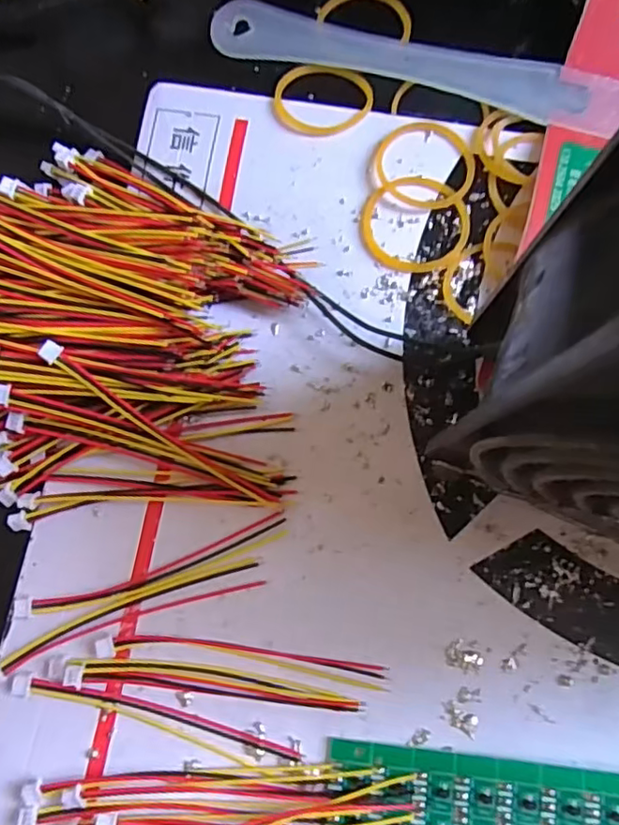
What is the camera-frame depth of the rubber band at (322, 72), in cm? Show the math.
Opposite edges: (271, 103), (373, 102)
Physical size across the view ≈ 3.2 cm
Size in the image = √((373 − 271)² + (103 − 102)²) = 102 px
Focal length ≈ 600 px
Distance = focal length × physical size ÷ size in the image = 600 × 3.2 ÷ 102 = 18.8 cm
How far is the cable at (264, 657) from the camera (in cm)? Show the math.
Opposite edges: (111, 643), (385, 674)
Physical size across the view ≈ 7.0 cm
Size in the image = √((385 − 111)² + (674 − 643)²) = 276 px
Distance = focal length × physical size ÷ size in the image = 600 × 7.0 ÷ 276 = 15.2 cm
